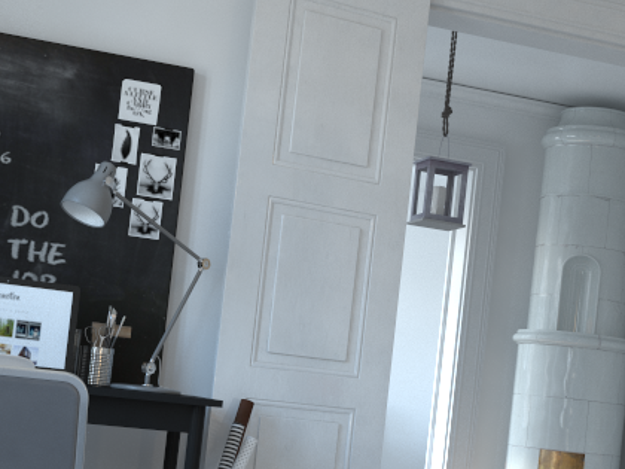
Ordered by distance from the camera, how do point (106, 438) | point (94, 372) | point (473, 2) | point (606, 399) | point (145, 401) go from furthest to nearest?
point (606, 399), point (473, 2), point (106, 438), point (94, 372), point (145, 401)

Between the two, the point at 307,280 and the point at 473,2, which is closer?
the point at 307,280

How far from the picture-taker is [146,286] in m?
4.74

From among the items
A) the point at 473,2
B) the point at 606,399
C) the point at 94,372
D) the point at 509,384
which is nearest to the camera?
the point at 94,372

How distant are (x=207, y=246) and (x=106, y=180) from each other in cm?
65

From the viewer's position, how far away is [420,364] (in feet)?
40.3

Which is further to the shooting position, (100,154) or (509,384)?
(509,384)

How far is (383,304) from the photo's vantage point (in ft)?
16.1

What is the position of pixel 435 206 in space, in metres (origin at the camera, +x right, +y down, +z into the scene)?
(0.60, -0.14, 6.49)

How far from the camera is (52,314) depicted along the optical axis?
4.34 m

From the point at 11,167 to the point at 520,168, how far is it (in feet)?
14.4

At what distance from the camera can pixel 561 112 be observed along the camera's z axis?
8250 mm

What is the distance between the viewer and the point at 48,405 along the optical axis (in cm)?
235

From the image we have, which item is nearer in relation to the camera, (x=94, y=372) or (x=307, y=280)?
(x=94, y=372)

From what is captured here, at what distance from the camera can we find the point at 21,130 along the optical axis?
15.4 ft

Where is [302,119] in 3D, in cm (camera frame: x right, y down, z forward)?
(-3, -41, 483)

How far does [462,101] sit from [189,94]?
3.78m

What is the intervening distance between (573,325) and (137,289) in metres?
3.88

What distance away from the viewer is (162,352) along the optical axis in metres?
4.78

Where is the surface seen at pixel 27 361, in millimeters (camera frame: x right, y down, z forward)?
(-717, 325, 3456)

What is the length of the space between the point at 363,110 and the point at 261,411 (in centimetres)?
116

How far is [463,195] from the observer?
653 cm

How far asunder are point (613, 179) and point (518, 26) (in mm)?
2929
